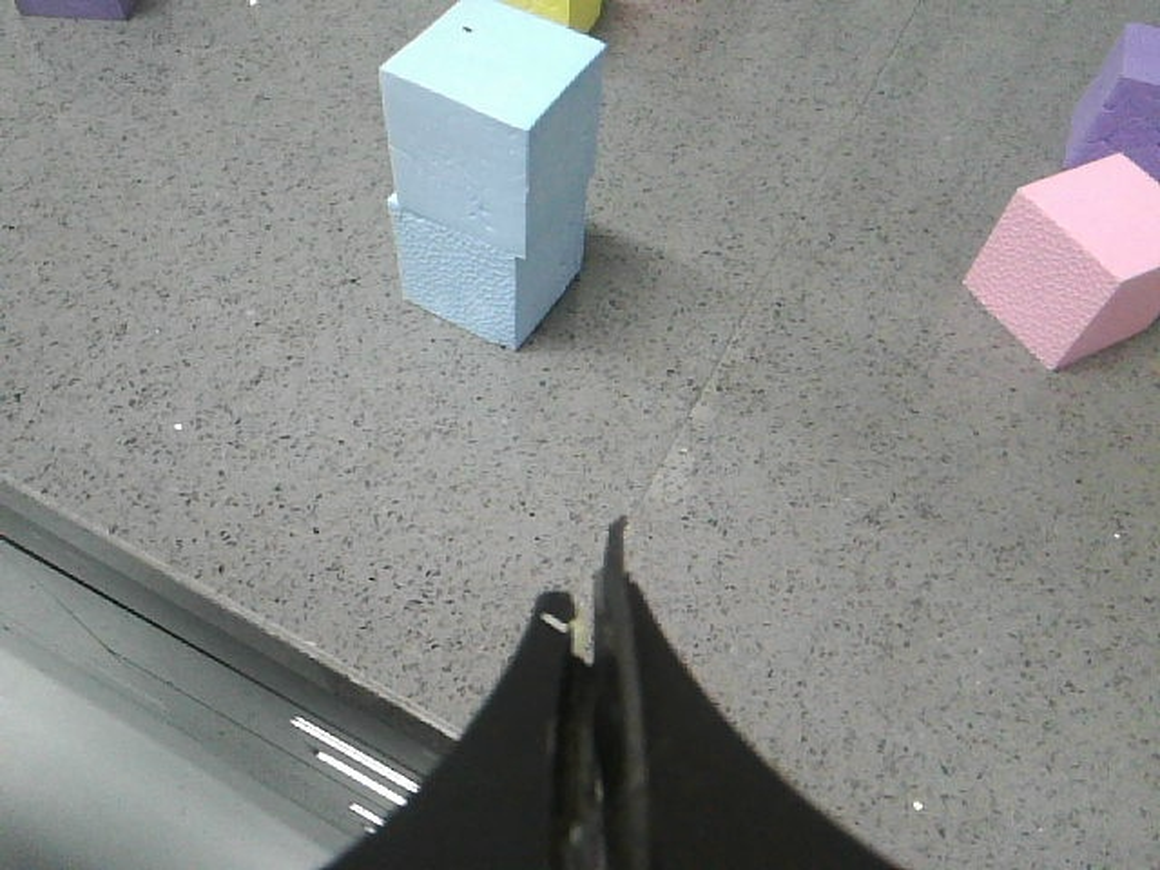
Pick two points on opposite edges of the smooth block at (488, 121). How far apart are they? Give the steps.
Real size ≈ 9.1 cm
Opposite edges: (380, 80), (594, 161)
Size in pixels = √((594 - 380)² + (161 - 80)²) = 229 px
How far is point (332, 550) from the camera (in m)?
0.33
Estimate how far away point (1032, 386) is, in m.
0.40
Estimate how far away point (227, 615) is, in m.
0.32
